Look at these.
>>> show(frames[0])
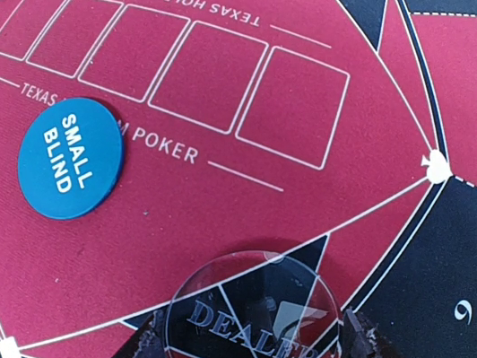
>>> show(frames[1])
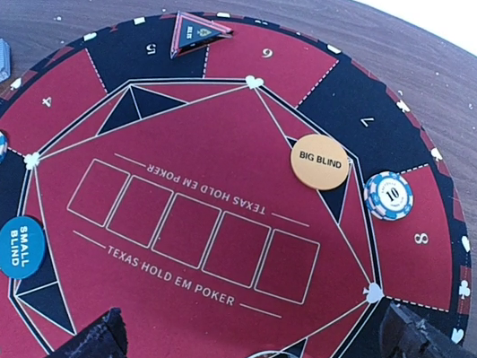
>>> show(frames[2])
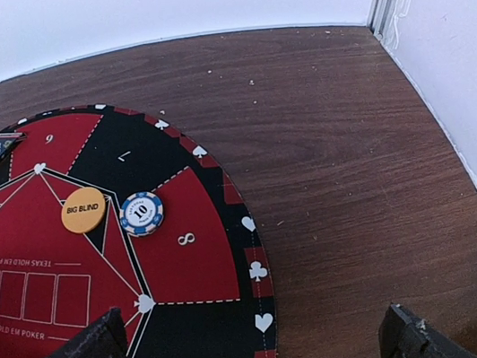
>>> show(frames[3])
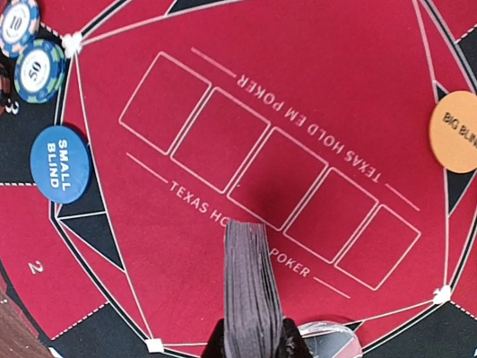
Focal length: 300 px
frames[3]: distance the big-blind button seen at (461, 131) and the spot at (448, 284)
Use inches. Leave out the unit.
4.1
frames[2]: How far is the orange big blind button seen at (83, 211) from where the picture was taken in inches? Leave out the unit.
10.4
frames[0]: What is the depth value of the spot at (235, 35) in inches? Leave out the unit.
4.8
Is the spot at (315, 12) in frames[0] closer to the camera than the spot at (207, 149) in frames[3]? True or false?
true
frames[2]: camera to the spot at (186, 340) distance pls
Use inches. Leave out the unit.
8.1
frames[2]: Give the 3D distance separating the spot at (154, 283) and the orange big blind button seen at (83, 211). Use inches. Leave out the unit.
4.0
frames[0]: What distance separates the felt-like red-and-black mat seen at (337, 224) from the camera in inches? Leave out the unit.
4.2
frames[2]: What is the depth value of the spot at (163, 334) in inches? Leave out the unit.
8.2
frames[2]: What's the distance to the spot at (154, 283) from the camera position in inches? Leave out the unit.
9.0
